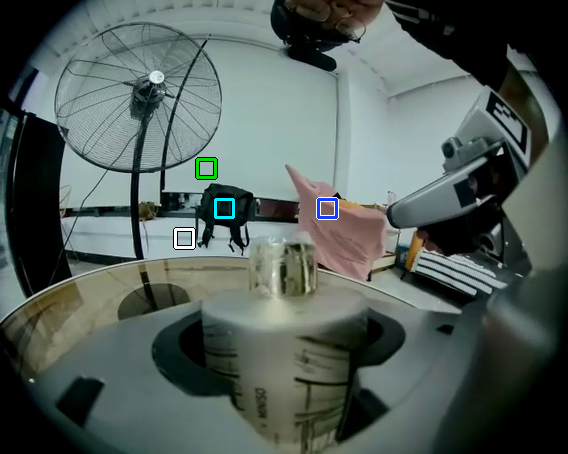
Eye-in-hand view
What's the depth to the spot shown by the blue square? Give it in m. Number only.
0.707
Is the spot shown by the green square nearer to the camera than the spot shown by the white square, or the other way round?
spot shown by the white square
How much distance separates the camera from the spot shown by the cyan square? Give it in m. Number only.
0.928
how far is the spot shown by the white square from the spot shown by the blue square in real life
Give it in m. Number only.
1.019
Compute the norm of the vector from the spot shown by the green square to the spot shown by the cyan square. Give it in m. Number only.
0.473
